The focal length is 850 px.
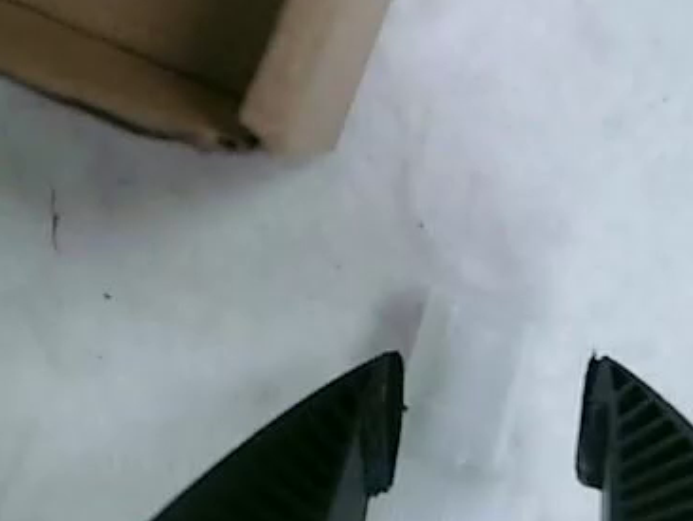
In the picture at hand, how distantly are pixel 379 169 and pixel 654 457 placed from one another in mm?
63

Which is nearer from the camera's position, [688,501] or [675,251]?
[688,501]

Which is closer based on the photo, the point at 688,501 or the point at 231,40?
the point at 688,501

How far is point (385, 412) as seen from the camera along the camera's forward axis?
12.4 centimetres

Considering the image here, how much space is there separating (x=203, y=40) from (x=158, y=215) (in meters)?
0.029

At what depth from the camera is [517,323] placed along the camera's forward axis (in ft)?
0.458

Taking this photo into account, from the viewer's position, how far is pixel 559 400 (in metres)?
0.140

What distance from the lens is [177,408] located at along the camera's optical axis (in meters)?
0.146

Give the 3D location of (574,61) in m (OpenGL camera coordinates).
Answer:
(0.036, 0.032, -0.135)

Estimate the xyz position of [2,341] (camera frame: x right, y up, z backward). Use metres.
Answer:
(-0.056, -0.014, -0.149)

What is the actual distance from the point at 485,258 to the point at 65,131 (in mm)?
70

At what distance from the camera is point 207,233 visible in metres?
0.144

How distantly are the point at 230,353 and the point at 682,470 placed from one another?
76 millimetres

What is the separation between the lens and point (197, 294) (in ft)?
0.477

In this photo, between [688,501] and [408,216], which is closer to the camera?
[688,501]

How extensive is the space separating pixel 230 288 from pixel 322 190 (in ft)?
0.073

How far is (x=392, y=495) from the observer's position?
0.144m

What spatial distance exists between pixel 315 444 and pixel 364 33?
0.183 feet

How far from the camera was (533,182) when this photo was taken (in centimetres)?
13.7

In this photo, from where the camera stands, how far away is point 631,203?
135 millimetres

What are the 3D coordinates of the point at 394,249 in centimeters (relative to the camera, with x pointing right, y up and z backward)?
(0.8, 0.2, -14.1)
